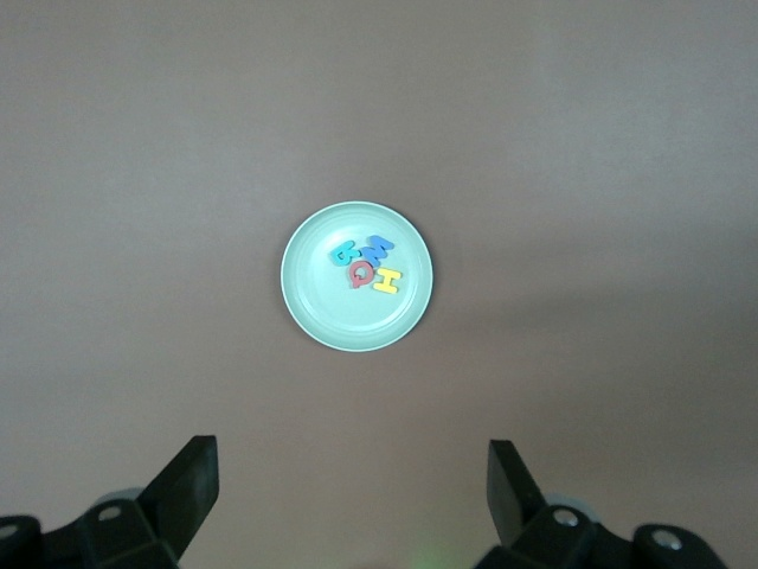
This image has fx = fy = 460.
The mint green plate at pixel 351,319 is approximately 19.8 cm in width.
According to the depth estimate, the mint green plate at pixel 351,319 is 63.3 cm from the camera.
